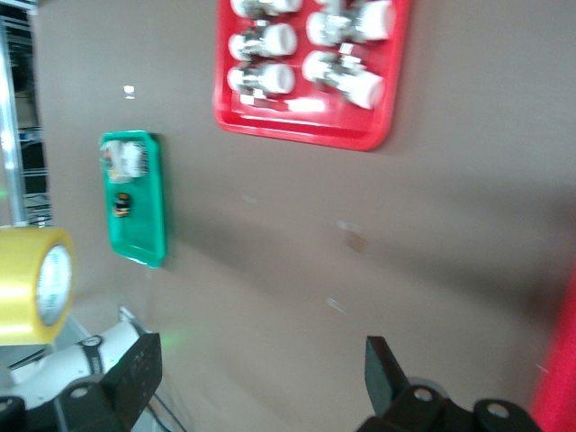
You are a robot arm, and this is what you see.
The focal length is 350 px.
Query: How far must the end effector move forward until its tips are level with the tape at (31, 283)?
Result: 10.7 cm from the fingertips.
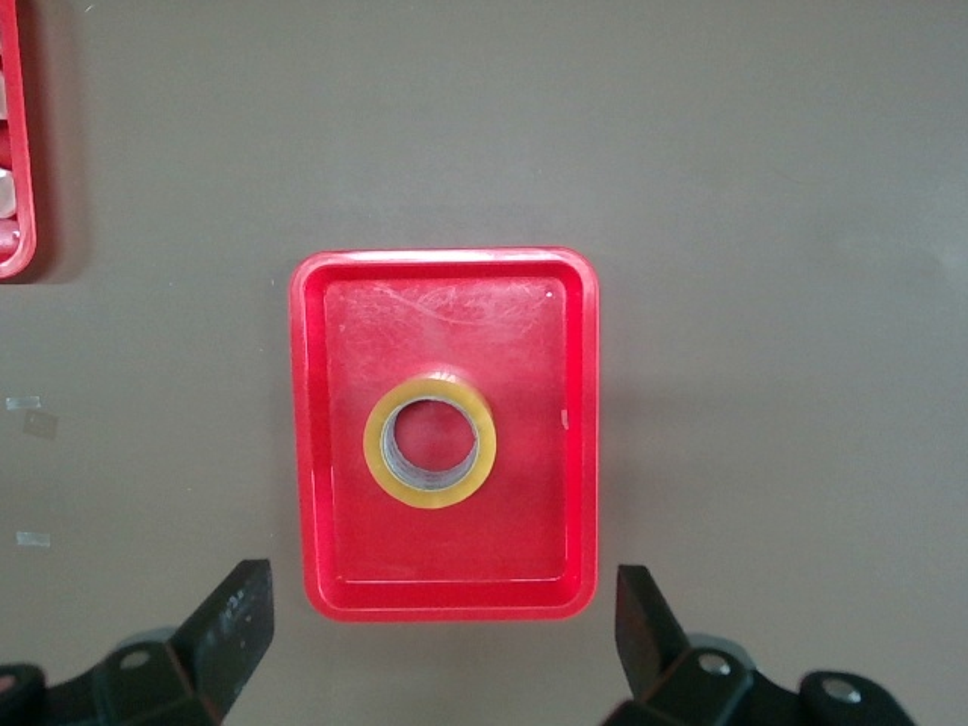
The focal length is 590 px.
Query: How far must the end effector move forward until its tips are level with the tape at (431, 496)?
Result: 32.5 cm from the fingertips.
